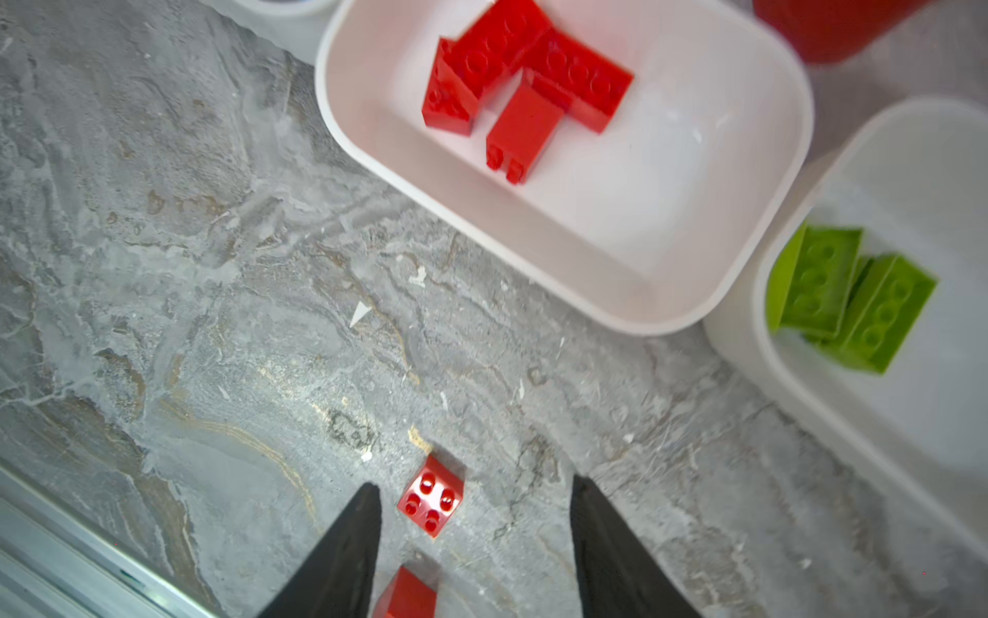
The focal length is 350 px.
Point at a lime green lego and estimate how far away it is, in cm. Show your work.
Pixel: (818, 294)
Edges: (807, 334), (836, 228)
Size in pixels = sqrt((836 - 807)^2 + (334 - 228)^2) = 110 px
Physical size ≈ 6.6 cm
Distance from the camera = focal length * physical size / size in pixels = 350 * 6.6 / 110 = 21.0 cm
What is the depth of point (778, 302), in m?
0.210
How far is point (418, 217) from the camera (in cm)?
25.1
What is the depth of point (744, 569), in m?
0.238
